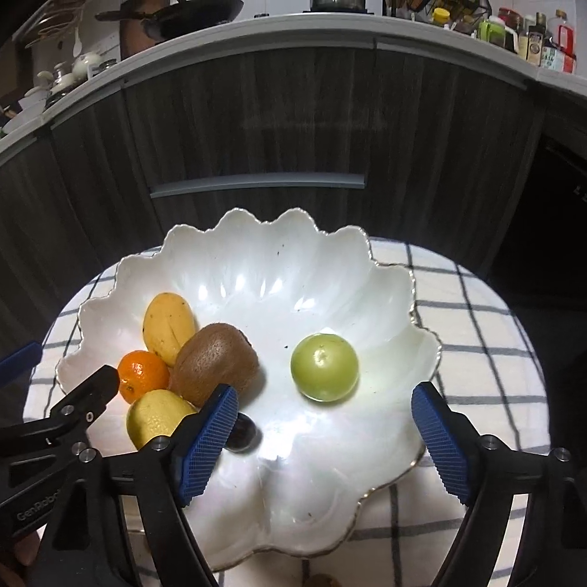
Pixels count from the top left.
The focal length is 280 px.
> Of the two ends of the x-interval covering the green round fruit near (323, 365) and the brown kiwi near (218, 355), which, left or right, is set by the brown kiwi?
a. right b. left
b
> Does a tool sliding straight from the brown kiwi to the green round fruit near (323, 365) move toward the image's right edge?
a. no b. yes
b
